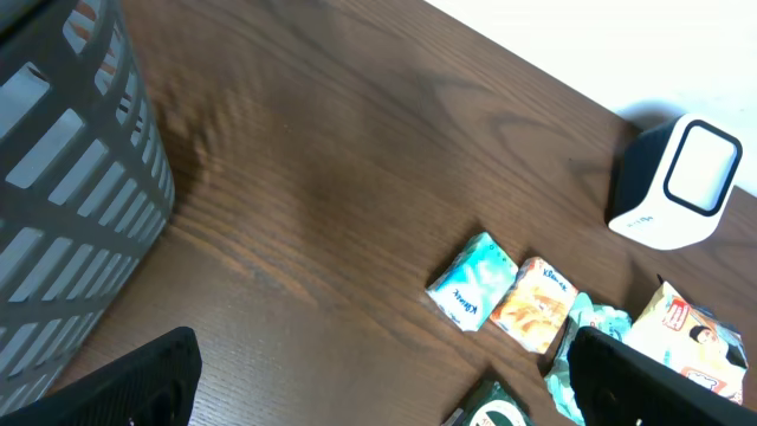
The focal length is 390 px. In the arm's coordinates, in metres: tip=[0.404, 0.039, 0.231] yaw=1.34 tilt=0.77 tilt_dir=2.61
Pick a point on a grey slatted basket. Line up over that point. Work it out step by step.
Grey slatted basket: pixel (85, 173)
Going straight down, the gripper lands at: (296, 328)
Offset right in the picture ≈ -0.103 m
Offset up in the picture ≈ 0.064 m
Picture right, in the arm's axes = (cos(yaw), sin(yaw)) = (cos(1.34), sin(1.34)) = (0.229, 0.973)
Picture up, in the arm's axes = (-sin(yaw), cos(yaw)) = (-0.973, 0.229)
Move = offset right · picture right + offset up · picture up = -0.103 · (0.229, 0.973) + 0.064 · (-0.973, 0.229) = (-0.086, -0.086) m
Goal = tip + move = (0.404, 0.039) + (-0.086, -0.086) = (0.318, -0.047) m
Distance to move = √((-0.086)² + (-0.086)²) = 0.122 m
Lined up before moving (within 0.02 m)? 0.122 ≥ 0.02, so no
